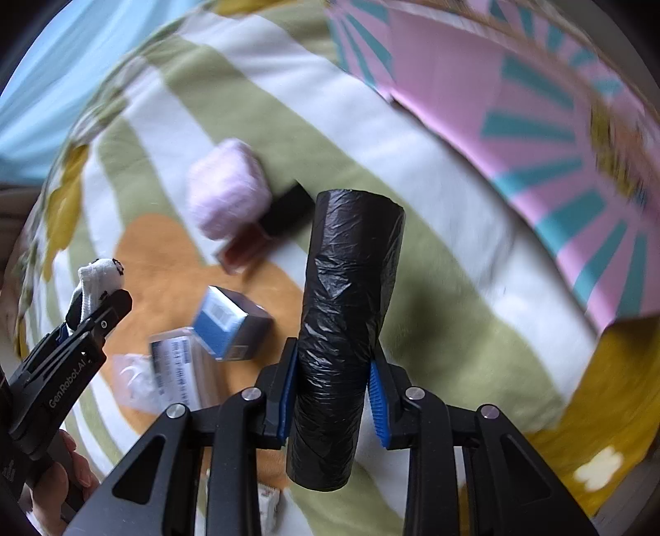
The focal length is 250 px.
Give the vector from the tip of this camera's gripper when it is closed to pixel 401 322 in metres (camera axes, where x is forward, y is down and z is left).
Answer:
(0.029, -0.010, -0.045)

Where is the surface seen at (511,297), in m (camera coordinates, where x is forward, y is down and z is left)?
(0.150, 0.012, -0.132)

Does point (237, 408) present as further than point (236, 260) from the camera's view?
No

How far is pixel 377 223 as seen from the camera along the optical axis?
0.099 metres

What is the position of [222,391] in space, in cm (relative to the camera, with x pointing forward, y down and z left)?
(16.2, 8.2, 7.9)

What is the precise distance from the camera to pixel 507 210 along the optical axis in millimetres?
167

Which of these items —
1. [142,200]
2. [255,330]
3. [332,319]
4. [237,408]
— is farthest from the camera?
[142,200]

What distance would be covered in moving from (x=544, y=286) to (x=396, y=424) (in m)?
0.172

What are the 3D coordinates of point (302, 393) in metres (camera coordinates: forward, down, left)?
(0.099, 0.047, 0.012)

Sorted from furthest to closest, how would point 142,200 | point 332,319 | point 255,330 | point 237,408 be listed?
1. point 142,200
2. point 255,330
3. point 332,319
4. point 237,408

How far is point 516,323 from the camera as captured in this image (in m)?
0.144

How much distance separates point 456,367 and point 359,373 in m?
0.086

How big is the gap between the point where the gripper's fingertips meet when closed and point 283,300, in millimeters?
58

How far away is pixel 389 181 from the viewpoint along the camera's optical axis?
178 mm

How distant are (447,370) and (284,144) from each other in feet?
0.729

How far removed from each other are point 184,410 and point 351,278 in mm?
78

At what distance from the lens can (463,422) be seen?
66mm

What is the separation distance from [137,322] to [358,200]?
0.756 ft

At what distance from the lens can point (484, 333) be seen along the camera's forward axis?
0.148 m

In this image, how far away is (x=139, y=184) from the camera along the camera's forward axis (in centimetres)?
22.2

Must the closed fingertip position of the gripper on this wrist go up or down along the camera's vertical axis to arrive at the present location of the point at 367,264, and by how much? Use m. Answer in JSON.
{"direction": "up", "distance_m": 0.043}

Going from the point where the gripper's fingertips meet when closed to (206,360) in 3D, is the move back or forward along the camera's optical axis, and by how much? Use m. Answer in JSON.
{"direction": "forward", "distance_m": 0.032}

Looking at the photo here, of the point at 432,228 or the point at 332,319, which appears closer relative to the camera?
the point at 332,319

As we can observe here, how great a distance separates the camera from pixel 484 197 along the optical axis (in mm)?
170

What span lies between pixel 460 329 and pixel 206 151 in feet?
0.923

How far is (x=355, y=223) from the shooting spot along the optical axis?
0.098 meters

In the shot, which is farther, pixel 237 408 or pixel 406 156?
pixel 406 156
